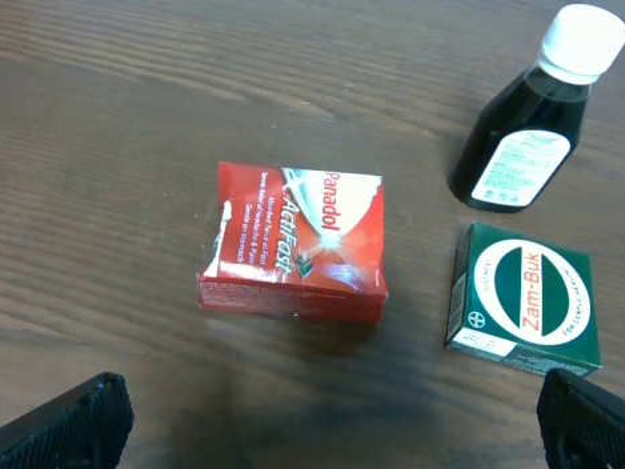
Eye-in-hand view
Which side of the frame, right or left, holds the dark bottle at <527, 131>?
right
Panning which way, left or right, would be a mistake if you want the green Zam-Buk box at <521, 308> centred in the shot?
left
